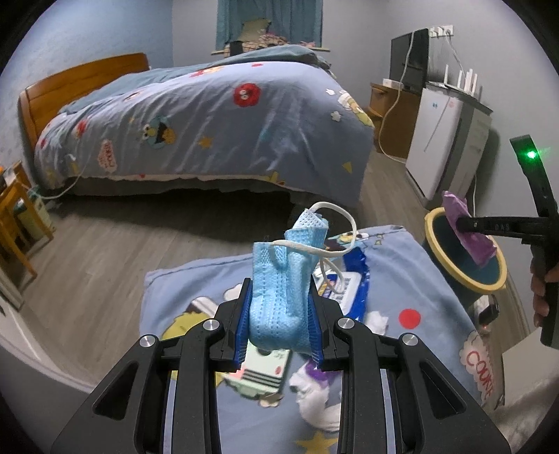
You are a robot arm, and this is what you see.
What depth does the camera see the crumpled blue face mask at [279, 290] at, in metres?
0.105 metres from the camera.
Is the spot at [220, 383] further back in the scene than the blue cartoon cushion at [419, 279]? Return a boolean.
False
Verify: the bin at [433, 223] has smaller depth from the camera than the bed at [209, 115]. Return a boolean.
True
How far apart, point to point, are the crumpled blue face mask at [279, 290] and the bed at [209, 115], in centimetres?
The distance is about 59.7 centimetres.
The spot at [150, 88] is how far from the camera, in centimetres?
59.1 centimetres.
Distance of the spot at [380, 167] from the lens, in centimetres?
118.5 centimetres.
